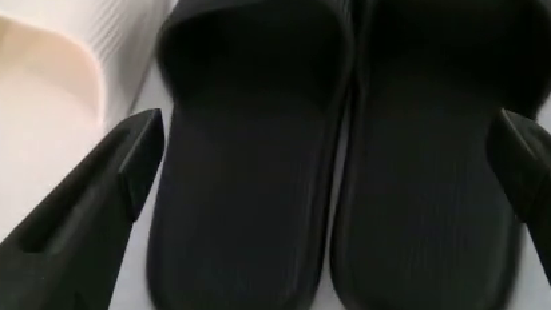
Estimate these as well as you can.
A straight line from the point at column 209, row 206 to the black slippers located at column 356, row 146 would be 7.5 cm long.
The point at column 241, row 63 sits 22.6 cm from the camera.
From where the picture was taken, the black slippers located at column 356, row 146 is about 20.8 cm away.
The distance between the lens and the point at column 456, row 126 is 20.4 cm.
